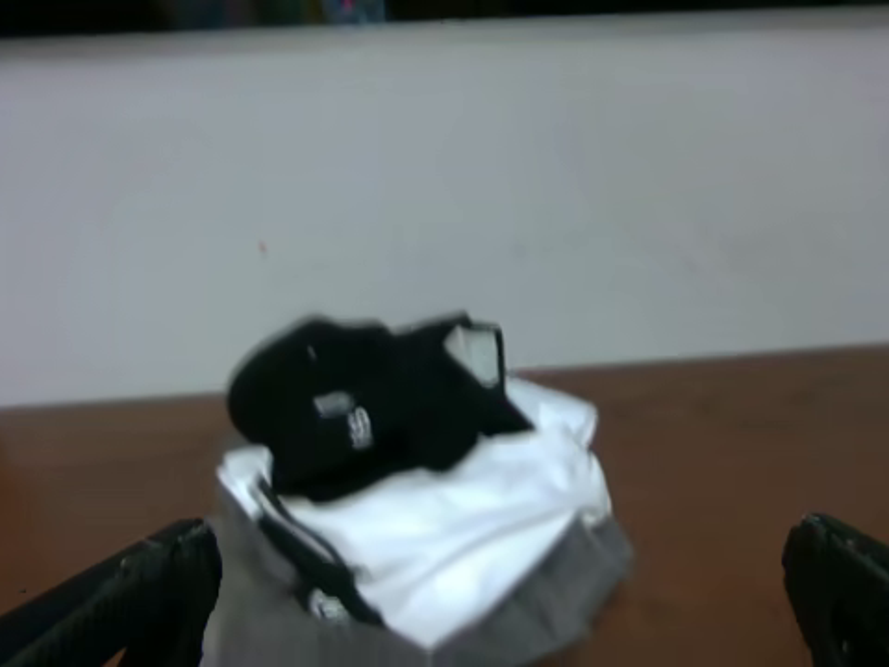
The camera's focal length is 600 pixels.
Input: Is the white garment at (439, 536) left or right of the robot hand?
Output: left
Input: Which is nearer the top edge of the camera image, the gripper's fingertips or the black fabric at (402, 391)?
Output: the black fabric at (402, 391)
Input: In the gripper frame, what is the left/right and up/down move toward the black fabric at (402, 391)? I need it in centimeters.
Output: left by 6.2 cm; down by 12.3 cm
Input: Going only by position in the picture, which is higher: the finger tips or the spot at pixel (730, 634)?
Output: the finger tips
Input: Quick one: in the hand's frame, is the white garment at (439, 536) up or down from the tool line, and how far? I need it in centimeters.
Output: down by 18.6 cm
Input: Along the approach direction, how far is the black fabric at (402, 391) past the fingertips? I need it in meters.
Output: 0.246 m
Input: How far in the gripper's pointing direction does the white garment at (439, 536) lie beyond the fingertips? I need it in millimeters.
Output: 191 mm
